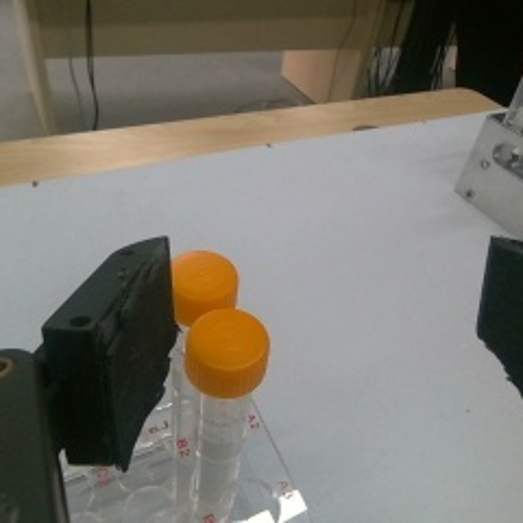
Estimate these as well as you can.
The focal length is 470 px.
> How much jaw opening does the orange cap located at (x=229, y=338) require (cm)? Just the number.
1.9
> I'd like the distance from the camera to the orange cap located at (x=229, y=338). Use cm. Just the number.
11.7
